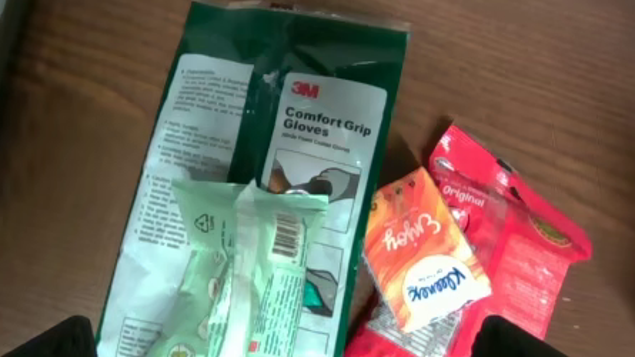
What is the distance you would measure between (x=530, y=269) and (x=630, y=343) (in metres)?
0.117

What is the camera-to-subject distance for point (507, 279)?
0.856 feet

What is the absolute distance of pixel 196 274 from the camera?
9.55 inches

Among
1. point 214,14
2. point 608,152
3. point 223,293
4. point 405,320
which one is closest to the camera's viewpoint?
point 223,293

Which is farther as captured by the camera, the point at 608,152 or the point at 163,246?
the point at 608,152

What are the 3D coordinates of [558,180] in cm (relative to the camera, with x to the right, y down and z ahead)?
(16.4, 0.2, 33.0)

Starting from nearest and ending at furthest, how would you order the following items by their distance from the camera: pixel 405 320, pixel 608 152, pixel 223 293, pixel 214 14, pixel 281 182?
pixel 223 293, pixel 405 320, pixel 281 182, pixel 214 14, pixel 608 152

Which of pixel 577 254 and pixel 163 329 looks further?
pixel 577 254

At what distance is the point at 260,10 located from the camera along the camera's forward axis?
290mm

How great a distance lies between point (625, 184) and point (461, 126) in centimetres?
12.7

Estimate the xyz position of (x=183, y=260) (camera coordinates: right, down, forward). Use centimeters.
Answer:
(-7.5, 4.6, 25.2)

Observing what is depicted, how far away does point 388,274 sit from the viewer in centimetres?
25.0

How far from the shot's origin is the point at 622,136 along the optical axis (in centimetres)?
34.9

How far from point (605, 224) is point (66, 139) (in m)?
0.357

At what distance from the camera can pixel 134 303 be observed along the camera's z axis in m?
0.245

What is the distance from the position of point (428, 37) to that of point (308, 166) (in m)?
0.139

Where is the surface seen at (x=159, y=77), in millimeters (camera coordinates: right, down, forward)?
(-100, -63, 284)

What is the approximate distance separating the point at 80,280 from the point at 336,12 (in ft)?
0.772

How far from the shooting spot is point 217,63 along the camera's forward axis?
27.6 cm

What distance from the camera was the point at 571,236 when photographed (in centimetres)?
29.3

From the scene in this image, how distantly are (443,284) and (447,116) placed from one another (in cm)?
12.9

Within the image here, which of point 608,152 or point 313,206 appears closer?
point 313,206

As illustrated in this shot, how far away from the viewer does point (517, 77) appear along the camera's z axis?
1.113 feet
